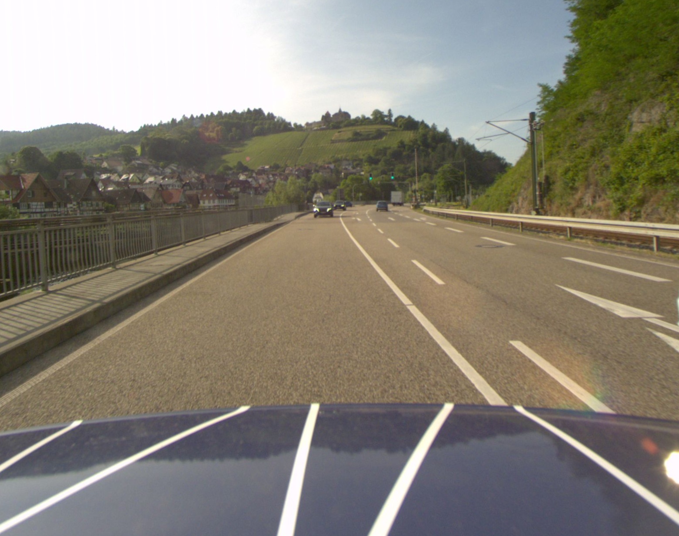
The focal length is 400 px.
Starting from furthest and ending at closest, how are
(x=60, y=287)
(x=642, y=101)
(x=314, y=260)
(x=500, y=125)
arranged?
(x=500, y=125)
(x=642, y=101)
(x=314, y=260)
(x=60, y=287)

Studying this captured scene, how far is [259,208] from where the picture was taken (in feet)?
97.7

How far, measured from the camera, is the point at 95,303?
611 cm

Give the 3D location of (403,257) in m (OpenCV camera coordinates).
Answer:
(1.66, -0.33, 10.89)

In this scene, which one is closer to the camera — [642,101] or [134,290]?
[134,290]

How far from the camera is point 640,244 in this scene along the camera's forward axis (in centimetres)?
1253

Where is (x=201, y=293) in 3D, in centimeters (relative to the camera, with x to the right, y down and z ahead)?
(-264, 47, 746)

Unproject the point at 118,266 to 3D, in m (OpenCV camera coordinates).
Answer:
(-4.96, -0.03, 8.61)

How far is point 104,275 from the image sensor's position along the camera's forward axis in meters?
8.43

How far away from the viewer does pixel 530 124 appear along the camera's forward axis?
93.5 ft

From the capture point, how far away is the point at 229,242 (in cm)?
1485

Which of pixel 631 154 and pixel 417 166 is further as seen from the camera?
pixel 417 166

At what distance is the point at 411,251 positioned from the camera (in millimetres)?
12104

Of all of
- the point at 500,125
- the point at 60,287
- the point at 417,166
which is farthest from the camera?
the point at 417,166

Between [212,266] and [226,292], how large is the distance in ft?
10.9

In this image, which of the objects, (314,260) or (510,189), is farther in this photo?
(510,189)

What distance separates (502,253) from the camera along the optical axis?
36.7ft

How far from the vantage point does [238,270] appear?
32.3ft

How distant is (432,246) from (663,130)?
14.4 m

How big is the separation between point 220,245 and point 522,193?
28322 millimetres

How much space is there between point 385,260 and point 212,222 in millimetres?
8826

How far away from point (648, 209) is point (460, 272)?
15892 millimetres

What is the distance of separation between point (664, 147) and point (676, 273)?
1413 centimetres
